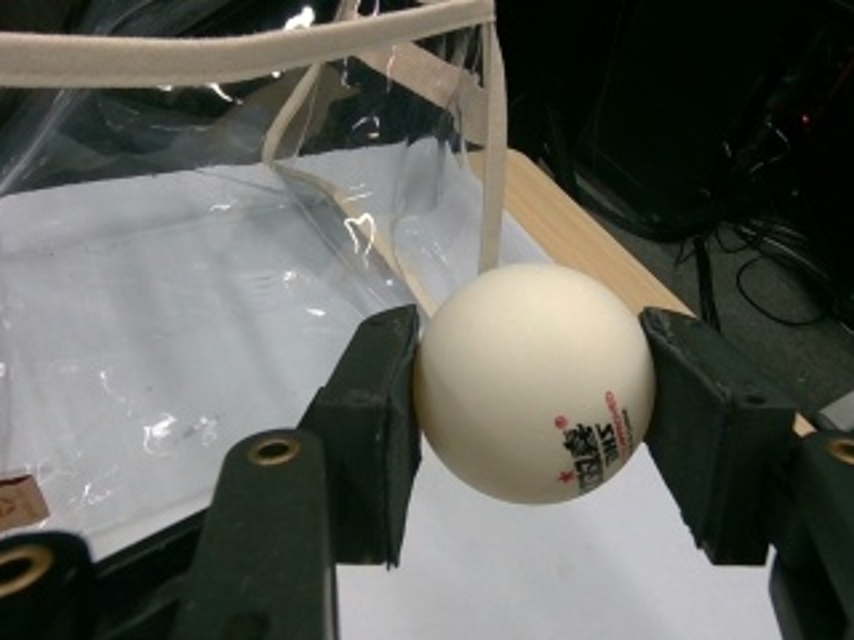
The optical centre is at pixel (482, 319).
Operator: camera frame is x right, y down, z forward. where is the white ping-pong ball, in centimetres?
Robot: (0.7, 0.9, 8.2)
